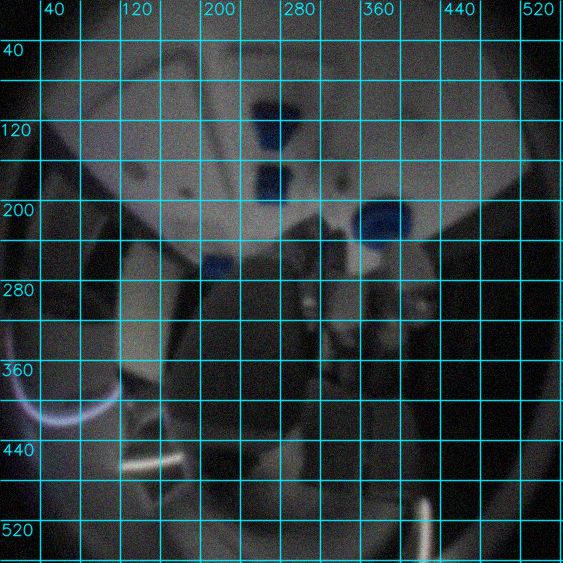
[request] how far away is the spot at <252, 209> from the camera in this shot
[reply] Around 6 inches.
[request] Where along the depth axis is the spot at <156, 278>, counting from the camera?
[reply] It's about 51 inches away.
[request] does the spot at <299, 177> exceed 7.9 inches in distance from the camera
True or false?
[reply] false
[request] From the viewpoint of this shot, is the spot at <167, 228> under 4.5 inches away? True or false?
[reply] false
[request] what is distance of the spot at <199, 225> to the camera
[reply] Roughly 7 inches.
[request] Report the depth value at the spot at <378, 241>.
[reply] Around 5 inches.
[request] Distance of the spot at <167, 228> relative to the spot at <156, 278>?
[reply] About 61 inches.
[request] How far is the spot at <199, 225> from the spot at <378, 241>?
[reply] roughly 8 inches
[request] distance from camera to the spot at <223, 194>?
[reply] The depth is 5 inches.
